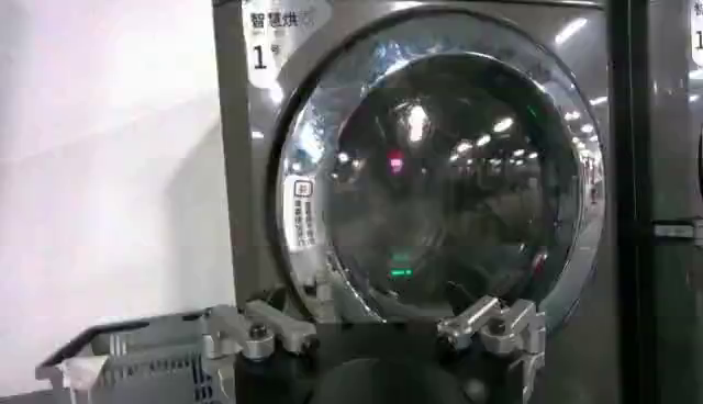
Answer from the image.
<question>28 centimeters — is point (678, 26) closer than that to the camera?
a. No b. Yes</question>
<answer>a</answer>
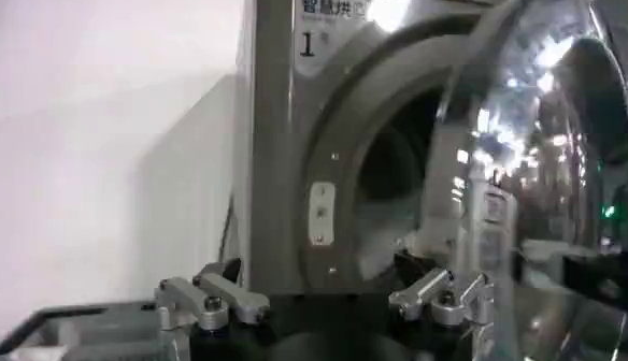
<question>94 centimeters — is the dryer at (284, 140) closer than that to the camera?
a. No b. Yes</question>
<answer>b</answer>
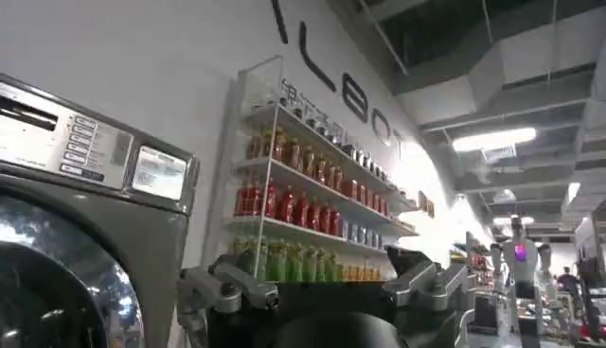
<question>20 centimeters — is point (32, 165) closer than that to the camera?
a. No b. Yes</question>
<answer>a</answer>
